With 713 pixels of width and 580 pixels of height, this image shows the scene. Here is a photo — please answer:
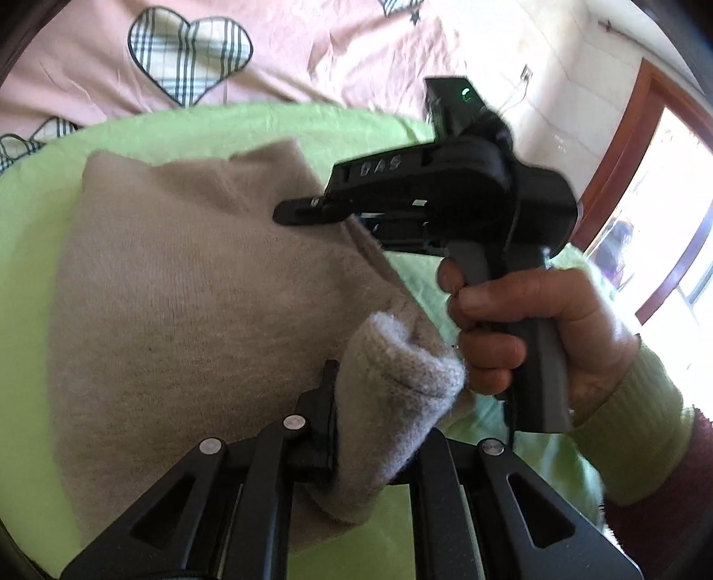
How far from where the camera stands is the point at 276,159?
193 mm

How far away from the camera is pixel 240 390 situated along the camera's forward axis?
4.36 inches

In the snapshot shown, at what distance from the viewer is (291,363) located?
12.4 cm

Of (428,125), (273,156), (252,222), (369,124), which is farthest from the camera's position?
(428,125)

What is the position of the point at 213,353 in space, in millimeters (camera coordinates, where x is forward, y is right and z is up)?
(115, -64, -25)

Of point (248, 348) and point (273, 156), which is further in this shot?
point (273, 156)

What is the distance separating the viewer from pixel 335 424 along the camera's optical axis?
78 mm

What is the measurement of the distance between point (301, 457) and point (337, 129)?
1.519ft

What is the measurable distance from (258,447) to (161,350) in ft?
0.26

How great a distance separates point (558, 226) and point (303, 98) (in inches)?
18.21

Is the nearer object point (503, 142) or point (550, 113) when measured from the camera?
point (503, 142)

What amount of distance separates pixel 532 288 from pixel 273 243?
0.14m

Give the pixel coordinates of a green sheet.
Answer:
(40, 209)

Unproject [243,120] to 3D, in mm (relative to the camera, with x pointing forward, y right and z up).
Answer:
(323, -158, 264)

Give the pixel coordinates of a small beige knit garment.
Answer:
[187,277]

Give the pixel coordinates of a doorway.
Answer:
[659,200]

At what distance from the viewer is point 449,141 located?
9.7 cm

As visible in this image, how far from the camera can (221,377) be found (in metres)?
0.11

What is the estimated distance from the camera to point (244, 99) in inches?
13.24

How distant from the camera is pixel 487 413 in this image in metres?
0.15
